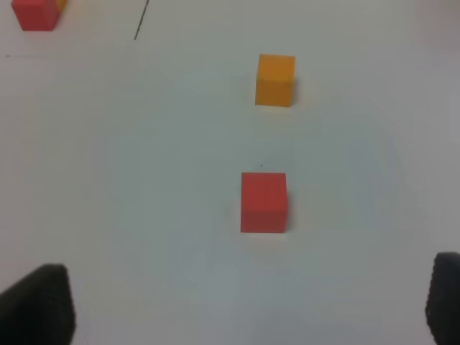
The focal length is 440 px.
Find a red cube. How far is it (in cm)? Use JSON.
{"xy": [264, 190], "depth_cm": 37.9}
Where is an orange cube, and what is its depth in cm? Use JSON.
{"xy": [275, 73], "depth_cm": 47.9}
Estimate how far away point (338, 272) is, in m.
0.380
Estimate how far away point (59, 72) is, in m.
0.527
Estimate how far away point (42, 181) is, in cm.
42.8
